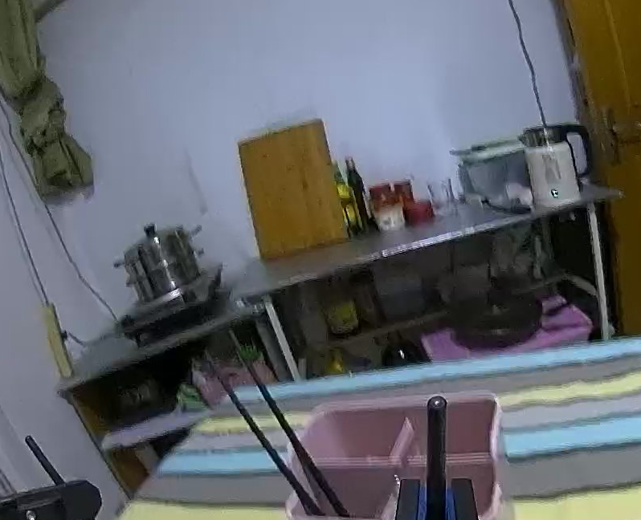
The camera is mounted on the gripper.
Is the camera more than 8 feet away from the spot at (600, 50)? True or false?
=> False
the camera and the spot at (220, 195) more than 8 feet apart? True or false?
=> False
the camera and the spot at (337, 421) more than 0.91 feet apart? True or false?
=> True
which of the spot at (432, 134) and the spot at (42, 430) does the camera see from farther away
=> spot at (432, 134)
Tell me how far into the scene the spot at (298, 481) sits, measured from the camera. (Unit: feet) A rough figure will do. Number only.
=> 1
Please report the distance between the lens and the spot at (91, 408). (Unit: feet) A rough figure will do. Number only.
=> 5
